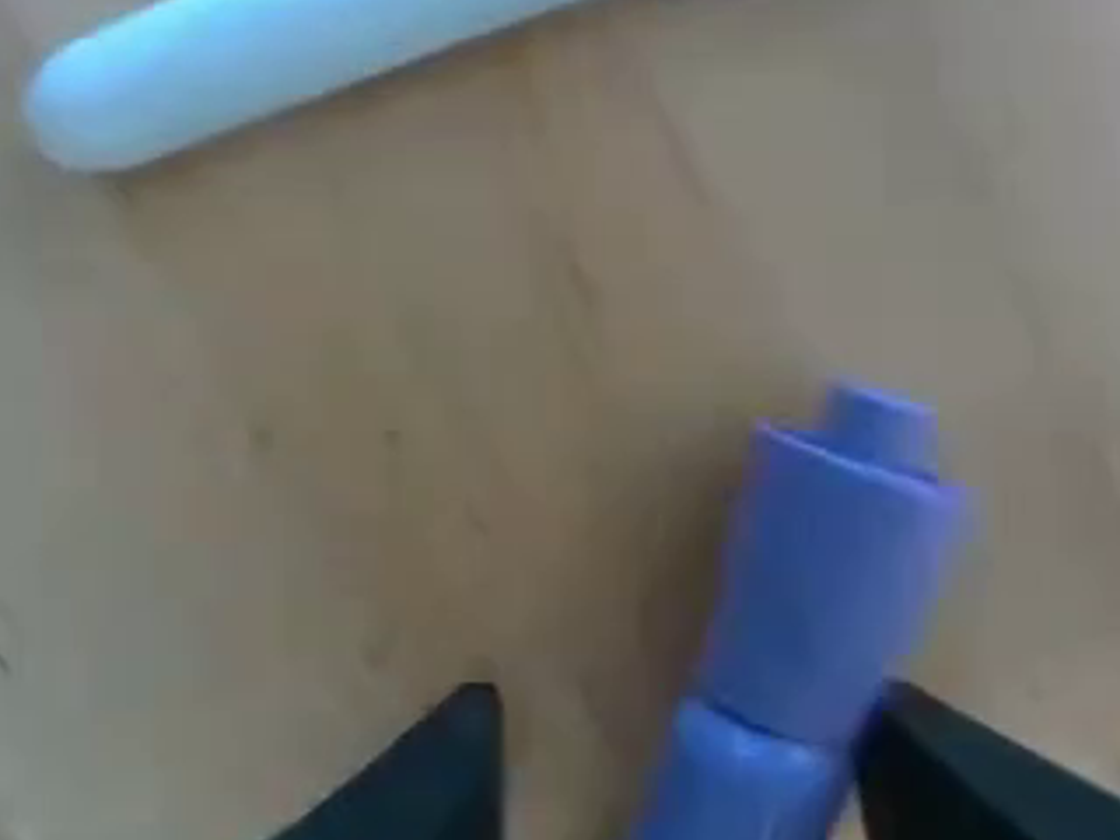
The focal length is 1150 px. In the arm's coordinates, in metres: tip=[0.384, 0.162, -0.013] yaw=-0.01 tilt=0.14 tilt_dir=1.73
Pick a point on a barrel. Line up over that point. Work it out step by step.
Barrel: pixel (747, 799)
Going straight down, the gripper lands at: (706, 743)
Offset right in the picture ≈ 0.002 m
Offset up in the picture ≈ 0.003 m
Picture right, in the arm's axes = (cos(yaw), sin(yaw)) = (cos(-0.01), sin(-0.01)) = (1.000, -0.010)
Picture up, in the arm's axes = (-sin(yaw), cos(yaw)) = (0.010, 1.000)
Move = offset right × picture right + offset up × picture up = 0.002 × (1.000, -0.010) + 0.003 × (0.010, 1.000) = (0.002, 0.003) m
New position = tip + move = (0.384, 0.162) + (0.002, 0.003) = (0.386, 0.165) m
Distance to move = √(0.002² + 0.003²) = 0.004 m
Lined up to begin with (within 0.02 m)? 0.004 < 0.02, so yes
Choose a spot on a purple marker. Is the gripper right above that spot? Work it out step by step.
Purple marker: pixel (796, 610)
Going straight down, the gripper lands at: (706, 743)
Offset right in the picture ≈ 0.005 m
Offset up in the picture ≈ 0.018 m
Picture right, in the arm's axes = (cos(yaw), sin(yaw)) = (cos(-0.01), sin(-0.01)) = (1.000, -0.010)
Picture up, in the arm's axes = (-sin(yaw), cos(yaw)) = (0.010, 1.000)
Move = offset right × picture right + offset up × picture up = 0.005 × (1.000, -0.010) + 0.018 × (0.010, 1.000) = (0.005, 0.018) m
New position = tip + move = (0.384, 0.162) + (0.005, 0.018) = (0.389, 0.180) m
Distance to move = √(0.005² + 0.018²) = 0.019 m
Lined up (within 0.02 m)? 0.019 < 0.02, so yes
